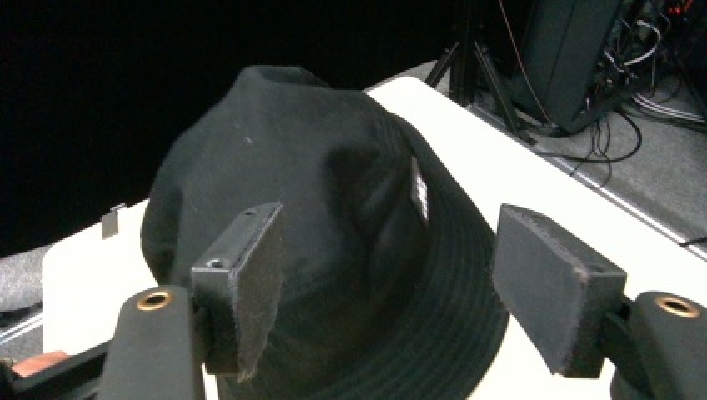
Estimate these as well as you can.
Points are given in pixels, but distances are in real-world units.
How long would a straight line from the spot at (249,159) to the spot at (547,377) be?
=> 12 in
Distance from camera: which is greater, the spot at (179,54) or the stitched brim located at (454,275)?
=> the spot at (179,54)
